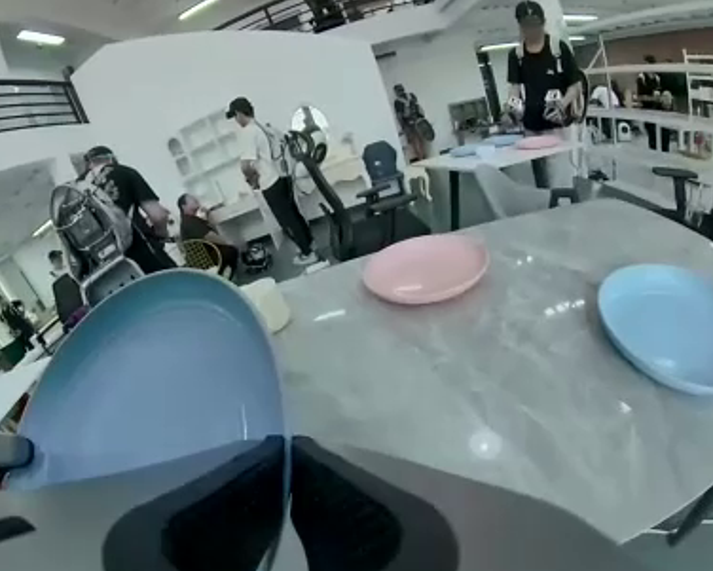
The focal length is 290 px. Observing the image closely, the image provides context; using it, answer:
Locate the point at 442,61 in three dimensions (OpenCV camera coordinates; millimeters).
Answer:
(1934, -4467, 5081)

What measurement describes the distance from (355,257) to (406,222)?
14.99 inches

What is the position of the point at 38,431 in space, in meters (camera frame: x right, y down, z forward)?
(-0.239, 0.115, 0.119)

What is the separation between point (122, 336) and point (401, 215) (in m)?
1.857

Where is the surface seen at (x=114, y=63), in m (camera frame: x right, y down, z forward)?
(-3.055, -3.155, 2.446)

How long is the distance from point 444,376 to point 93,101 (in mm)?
5121

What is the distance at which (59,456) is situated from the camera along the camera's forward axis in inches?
4.68

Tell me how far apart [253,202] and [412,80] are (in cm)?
436.0

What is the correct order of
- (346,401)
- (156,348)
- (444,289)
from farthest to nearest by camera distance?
(444,289)
(346,401)
(156,348)

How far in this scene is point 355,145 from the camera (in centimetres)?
359.2

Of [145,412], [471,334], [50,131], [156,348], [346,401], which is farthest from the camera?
[50,131]

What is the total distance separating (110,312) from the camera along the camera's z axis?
0.174 m

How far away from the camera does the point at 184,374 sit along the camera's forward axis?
150 mm

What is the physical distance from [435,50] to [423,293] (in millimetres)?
6624

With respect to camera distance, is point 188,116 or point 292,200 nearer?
point 292,200

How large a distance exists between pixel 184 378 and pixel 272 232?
3.605m

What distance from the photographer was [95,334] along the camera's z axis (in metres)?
0.170

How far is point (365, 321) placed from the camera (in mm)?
526

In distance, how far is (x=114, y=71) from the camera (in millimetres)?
2490

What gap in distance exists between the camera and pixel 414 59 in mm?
5011

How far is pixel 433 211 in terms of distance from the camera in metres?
3.184

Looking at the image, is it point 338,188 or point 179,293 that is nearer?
point 179,293

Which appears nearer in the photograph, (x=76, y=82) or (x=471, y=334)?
(x=471, y=334)
